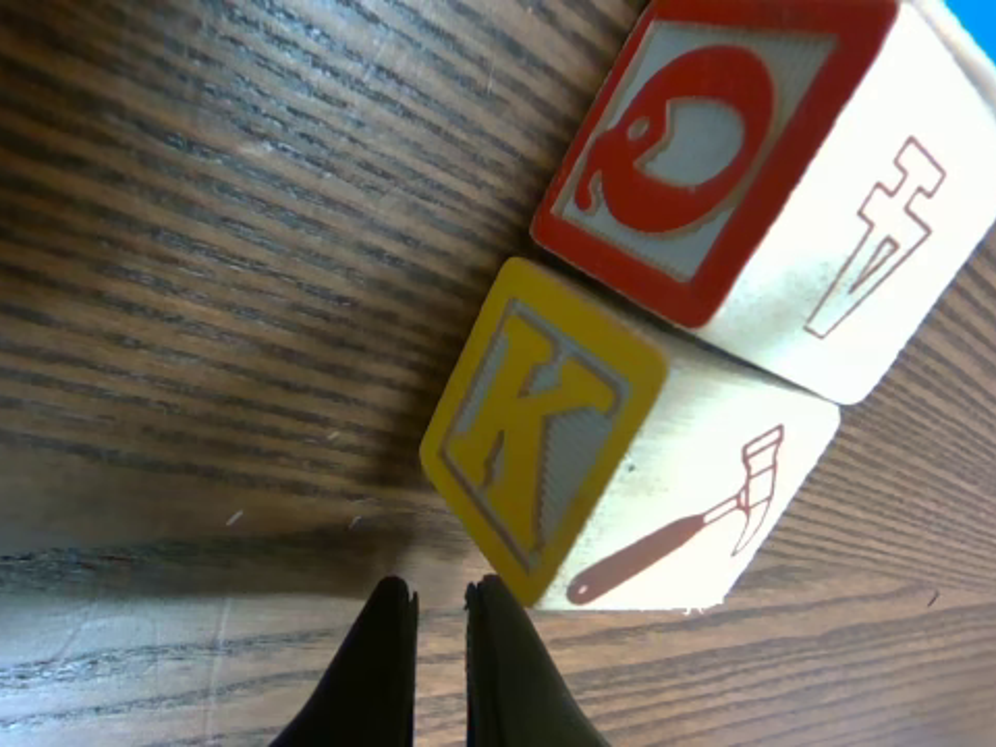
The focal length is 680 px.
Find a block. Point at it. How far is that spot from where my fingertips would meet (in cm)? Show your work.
Where the fingertips would meet: at (424, 614), depth ~ 9.5 cm
Block: at (621, 453), depth ~ 6.2 cm
Ahead = object depth - fingertip depth = 6.2 - 9.5 = -3.3 cm
Right of the fingertips ~ 1.8 cm
Down from the fingertips ~ -2.7 cm
Straight-line distance = sqrt(ahead**2 + right**2 + down**2) = sqrt((-3.3)**2 + 1.8**2 + (-2.7)**2) = 4.6 cm
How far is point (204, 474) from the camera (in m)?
0.08
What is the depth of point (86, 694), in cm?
8.6
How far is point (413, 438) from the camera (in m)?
0.09
